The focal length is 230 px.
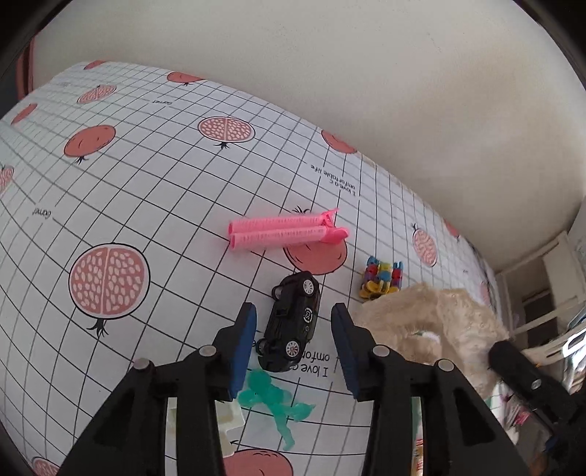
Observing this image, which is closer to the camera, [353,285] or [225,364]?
[225,364]

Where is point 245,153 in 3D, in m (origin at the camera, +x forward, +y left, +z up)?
(0.236, 0.052, 0.112)

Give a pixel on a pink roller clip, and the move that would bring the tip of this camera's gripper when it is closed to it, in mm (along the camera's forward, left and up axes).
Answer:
[286,233], offset (51, 4, 50)

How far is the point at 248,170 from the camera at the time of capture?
22.6 centimetres

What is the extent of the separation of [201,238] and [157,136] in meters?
0.156

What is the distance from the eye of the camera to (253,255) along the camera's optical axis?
181mm

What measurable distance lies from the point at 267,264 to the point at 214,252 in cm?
4.4

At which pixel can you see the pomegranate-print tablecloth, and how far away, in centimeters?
(147,183), 17.7 centimeters

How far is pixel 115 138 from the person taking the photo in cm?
18.3

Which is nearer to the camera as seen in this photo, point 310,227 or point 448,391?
point 448,391

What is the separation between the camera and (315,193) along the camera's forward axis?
241 mm

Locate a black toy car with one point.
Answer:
[289,326]

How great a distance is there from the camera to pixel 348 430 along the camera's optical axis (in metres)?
0.139

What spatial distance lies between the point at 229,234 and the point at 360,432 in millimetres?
206

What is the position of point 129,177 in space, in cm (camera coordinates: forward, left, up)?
(17.3, 16.2, 7.5)

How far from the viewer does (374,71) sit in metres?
0.255

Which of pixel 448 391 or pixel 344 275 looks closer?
pixel 448 391

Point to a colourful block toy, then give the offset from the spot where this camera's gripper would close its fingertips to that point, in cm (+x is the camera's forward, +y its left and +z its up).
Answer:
[381,278], offset (5.9, -8.1, 1.1)

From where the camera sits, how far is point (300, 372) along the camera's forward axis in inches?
6.02

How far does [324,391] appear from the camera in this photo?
0.492 feet

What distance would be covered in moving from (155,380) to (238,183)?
0.191 meters
